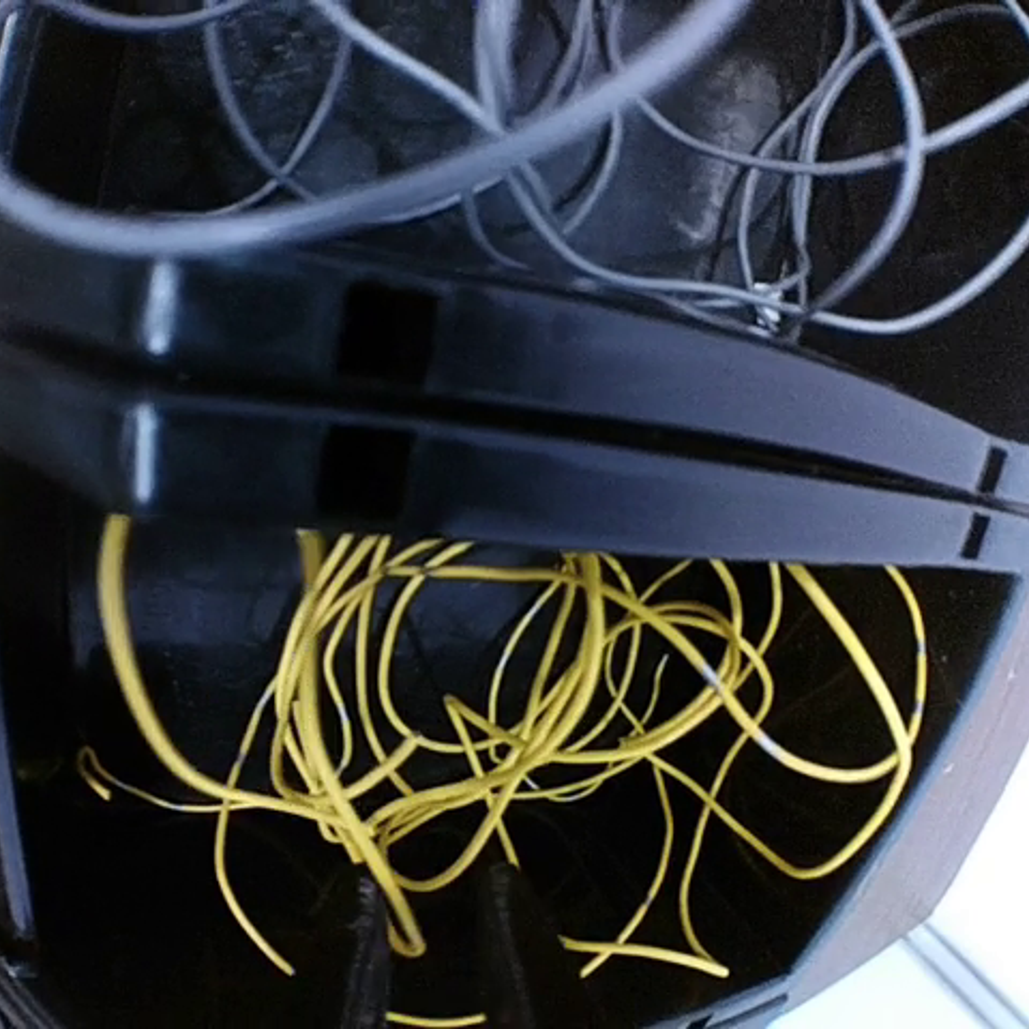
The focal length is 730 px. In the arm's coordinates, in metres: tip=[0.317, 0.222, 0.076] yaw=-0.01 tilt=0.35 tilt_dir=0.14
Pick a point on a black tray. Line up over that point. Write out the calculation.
Black tray: pixel (552, 479)
Spot straight below the gripper: (333, 683)
Offset right in the picture ≈ 0.004 m
Offset up in the picture ≈ 0.065 m
Picture right, in the arm's axes = (cos(yaw), sin(yaw)) = (cos(-0.01), sin(-0.01)) = (1.000, -0.010)
Picture up, in the arm's axes = (-sin(yaw), cos(yaw)) = (0.010, 1.000)
Move = offset right × picture right + offset up × picture up = 0.004 × (1.000, -0.010) + 0.065 × (0.010, 1.000) = (0.005, 0.065) m
Target = tip + move = (0.317, 0.222) + (0.005, 0.065) = (0.322, 0.287) m
Distance to move = √(0.005² + 0.065²) = 0.065 m
Lined up before moving (within 0.02 m)? 0.065 ≥ 0.02, so no
